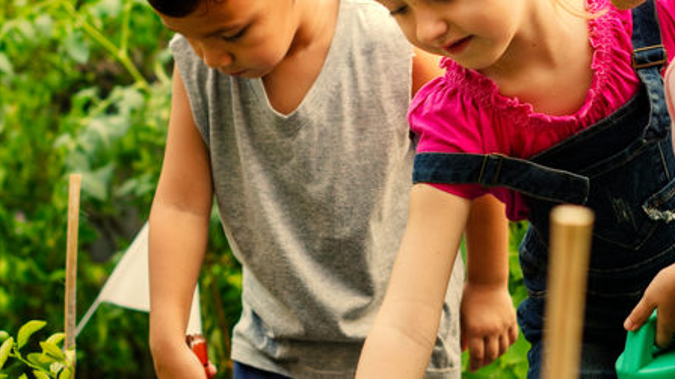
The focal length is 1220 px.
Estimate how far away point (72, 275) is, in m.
1.310
